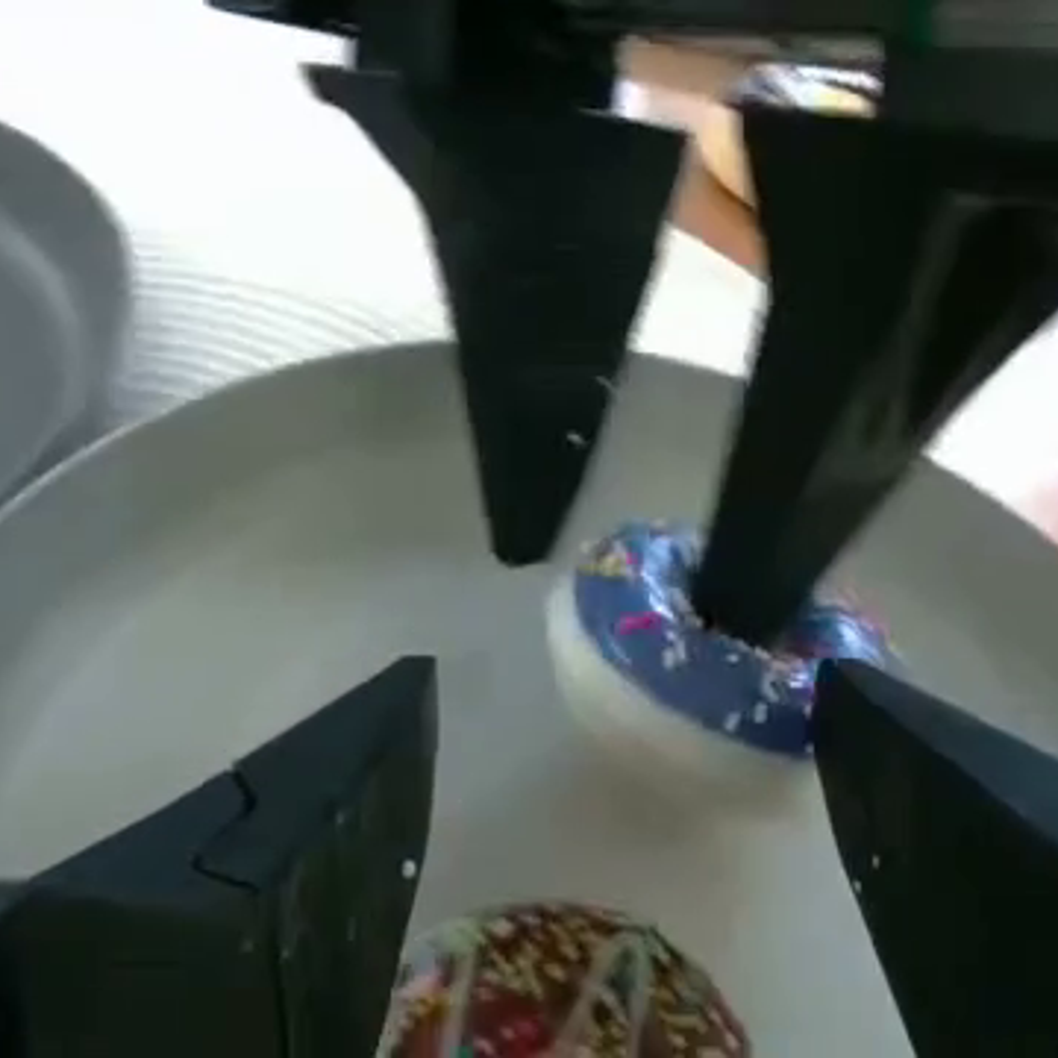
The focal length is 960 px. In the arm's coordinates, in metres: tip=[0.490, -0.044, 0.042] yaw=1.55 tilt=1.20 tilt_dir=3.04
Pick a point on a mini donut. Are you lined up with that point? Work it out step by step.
Mini donut: pixel (530, 980)
Going straight down, the gripper lands at: (542, 855)
Error right in the image: about -0.004 m
Error up in the image: about -0.025 m
Image right, in the arm's axes = (cos(yaw), sin(yaw)) = (cos(1.55), sin(1.55)) = (0.021, 1.000)
Image up, in the arm's axes = (-sin(yaw), cos(yaw)) = (-1.000, 0.021)
Move = error right * image right + error up * image up = -0.004 * (0.021, 1.000) + (-0.025) * (-1.000, 0.021) = (0.025, -0.005) m
Goal = tip + move = (0.490, -0.044) + (0.025, -0.005) = (0.515, -0.049) m
Length of the move = sqrt(0.025^2 + (-0.005)^2) = 0.025 m
Lined up (within 0.02 m)? 0.025 >= 0.02, so no
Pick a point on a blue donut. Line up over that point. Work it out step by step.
Blue donut: pixel (733, 686)
Going straight down, the gripper lands at: (542, 855)
Error right in the image: about 0.017 m
Error up in the image: about 0.004 m
Image right, in the arm's axes = (cos(yaw), sin(yaw)) = (cos(1.55), sin(1.55)) = (0.021, 1.000)
Image up, in the arm's axes = (-sin(yaw), cos(yaw)) = (-1.000, 0.021)
Move = error right * image right + error up * image up = 0.017 * (0.021, 1.000) + 0.004 * (-1.000, 0.021) = (-0.004, 0.017) m
Goal = tip + move = (0.490, -0.044) + (-0.004, 0.017) = (0.486, -0.027) m
Length of the move = sqrt((-0.004)^2 + 0.017^2) = 0.017 m
Lined up before the move (within 0.02 m)? 0.017 < 0.02, so yes
